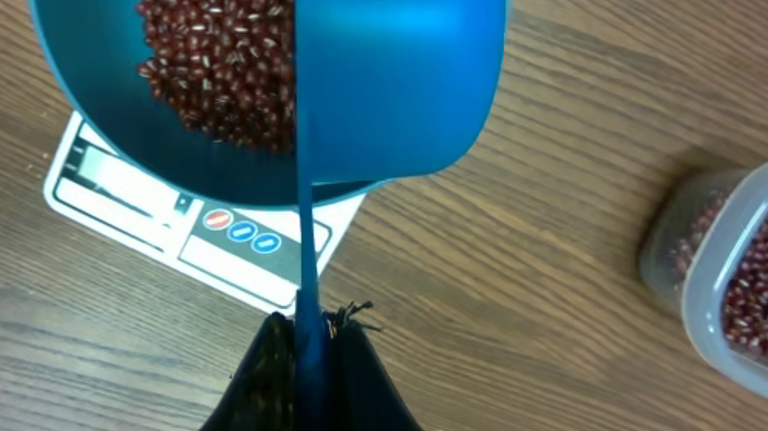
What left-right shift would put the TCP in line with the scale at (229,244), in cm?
left 5.3cm
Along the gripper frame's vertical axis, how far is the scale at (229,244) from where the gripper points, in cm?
down 8.2cm
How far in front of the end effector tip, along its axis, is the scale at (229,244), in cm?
approx. 15.4cm
